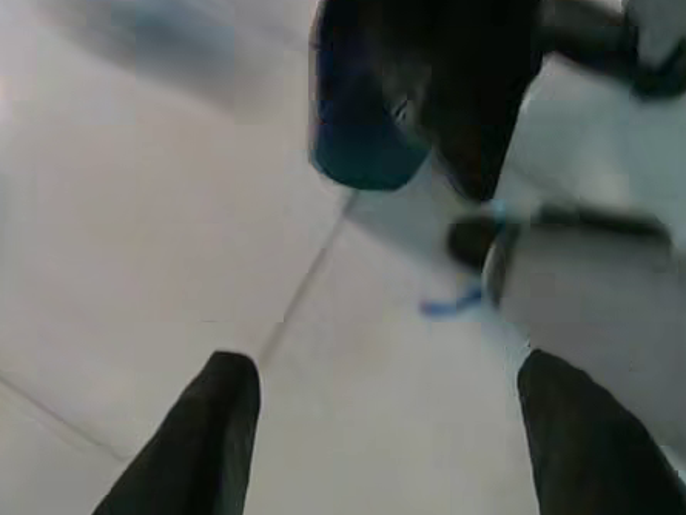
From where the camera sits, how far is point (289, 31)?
67.0 centimetres

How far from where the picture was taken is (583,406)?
0.086 meters

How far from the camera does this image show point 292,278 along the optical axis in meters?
0.677

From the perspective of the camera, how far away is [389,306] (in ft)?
2.131

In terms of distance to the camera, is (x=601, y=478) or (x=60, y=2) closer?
(x=601, y=478)

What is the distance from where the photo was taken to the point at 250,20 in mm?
685

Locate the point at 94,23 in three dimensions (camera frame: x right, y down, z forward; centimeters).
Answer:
(-28.8, -27.0, 73.5)

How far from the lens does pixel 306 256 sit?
26.48 inches

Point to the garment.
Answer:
[433,53]

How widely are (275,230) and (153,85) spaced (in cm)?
22.1

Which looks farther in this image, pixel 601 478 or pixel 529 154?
pixel 529 154

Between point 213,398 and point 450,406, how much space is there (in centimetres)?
58.4

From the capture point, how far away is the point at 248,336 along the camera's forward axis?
693 mm

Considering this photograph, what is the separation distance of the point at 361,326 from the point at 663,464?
0.586m

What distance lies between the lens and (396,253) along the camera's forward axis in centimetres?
64.6

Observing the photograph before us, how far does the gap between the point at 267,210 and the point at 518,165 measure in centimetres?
26.5

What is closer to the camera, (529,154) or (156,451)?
(156,451)

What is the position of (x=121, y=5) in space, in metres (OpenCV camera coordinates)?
(-0.255, -0.288, 0.728)
